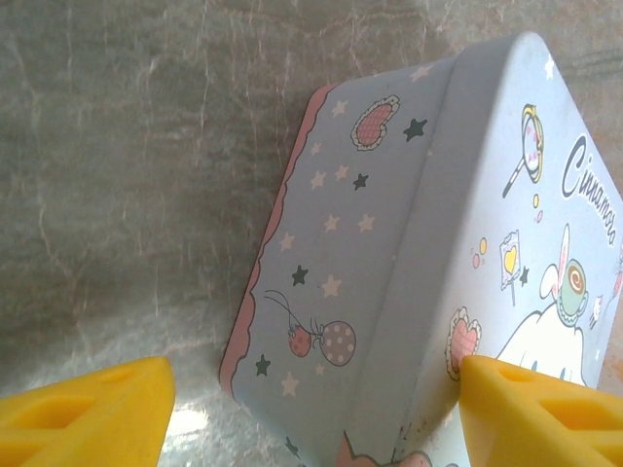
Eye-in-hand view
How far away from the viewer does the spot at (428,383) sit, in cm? About 8.2 centimeters.
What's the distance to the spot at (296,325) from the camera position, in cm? The depth is 11.1 centimeters.
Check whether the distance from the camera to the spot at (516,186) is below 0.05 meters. No
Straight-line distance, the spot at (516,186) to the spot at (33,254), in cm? 12.2 centimeters or so.
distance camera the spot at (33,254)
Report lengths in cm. Its depth is about 9.5 centimeters.
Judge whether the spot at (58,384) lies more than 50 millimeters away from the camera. Yes
